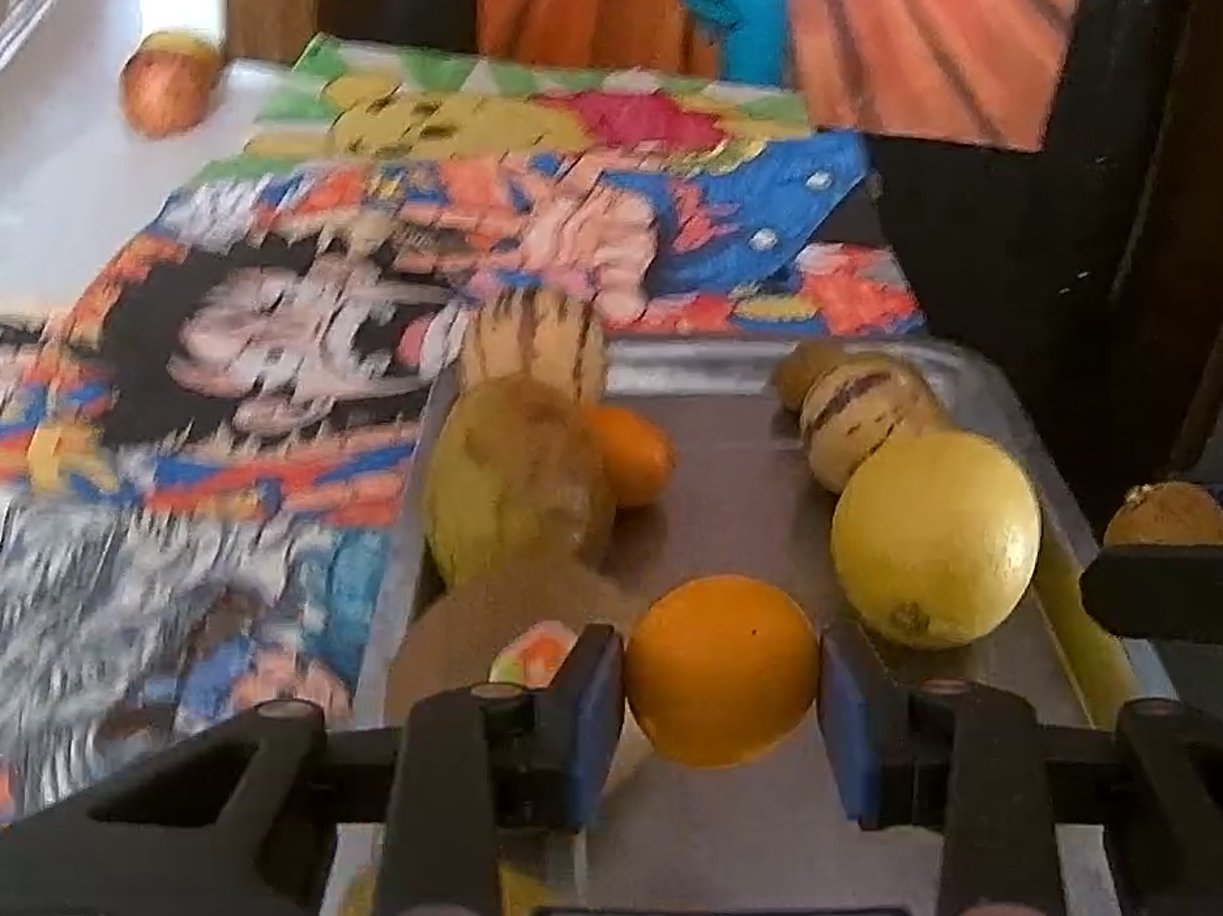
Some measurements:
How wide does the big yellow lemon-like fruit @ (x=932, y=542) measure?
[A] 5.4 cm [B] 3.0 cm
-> A
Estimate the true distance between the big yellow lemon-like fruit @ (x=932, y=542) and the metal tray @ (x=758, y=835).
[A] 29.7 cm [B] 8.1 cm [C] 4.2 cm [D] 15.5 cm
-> B
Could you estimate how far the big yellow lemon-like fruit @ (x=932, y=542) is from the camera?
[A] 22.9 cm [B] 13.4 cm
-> A
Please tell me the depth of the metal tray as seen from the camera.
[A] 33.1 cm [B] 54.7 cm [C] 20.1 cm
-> C
